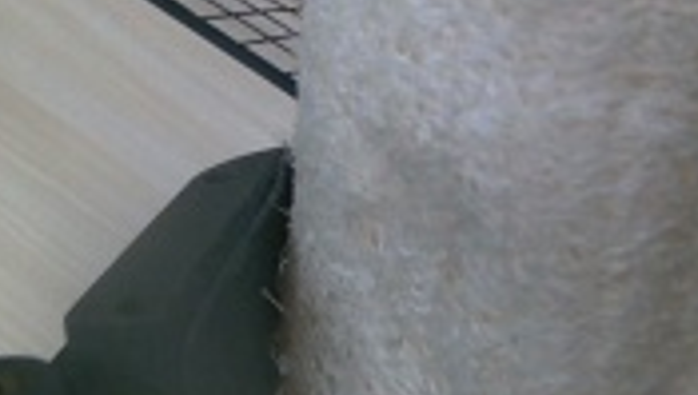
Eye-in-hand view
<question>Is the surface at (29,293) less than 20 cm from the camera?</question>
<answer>No.</answer>
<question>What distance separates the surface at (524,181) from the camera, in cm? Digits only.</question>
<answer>6.3</answer>
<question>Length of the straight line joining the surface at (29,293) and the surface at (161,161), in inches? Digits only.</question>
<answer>3.4</answer>
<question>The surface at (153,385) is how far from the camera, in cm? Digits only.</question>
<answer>7.0</answer>
